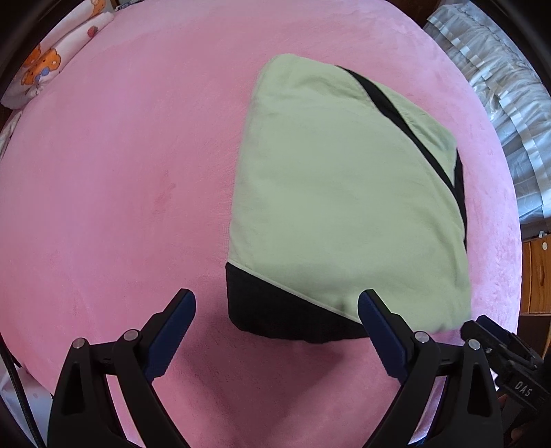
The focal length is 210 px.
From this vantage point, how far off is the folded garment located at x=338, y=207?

0.180 meters

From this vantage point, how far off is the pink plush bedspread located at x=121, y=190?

0.196 meters

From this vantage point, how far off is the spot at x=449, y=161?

0.205 meters

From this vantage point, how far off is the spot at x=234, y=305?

0.176 meters

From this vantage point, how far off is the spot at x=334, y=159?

0.190 meters

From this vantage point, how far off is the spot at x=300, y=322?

0.172 meters

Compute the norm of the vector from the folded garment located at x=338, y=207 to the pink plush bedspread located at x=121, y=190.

0.235 meters

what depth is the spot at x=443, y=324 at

0.171 meters

